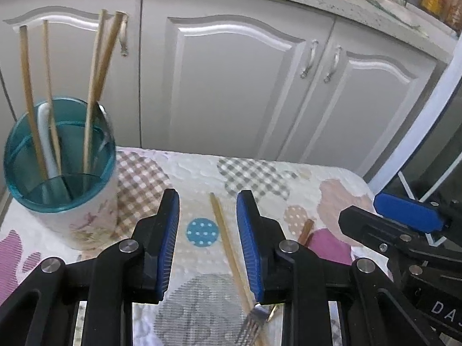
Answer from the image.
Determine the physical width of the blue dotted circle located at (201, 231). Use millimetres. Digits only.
40
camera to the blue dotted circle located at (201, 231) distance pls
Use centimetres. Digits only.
31.5
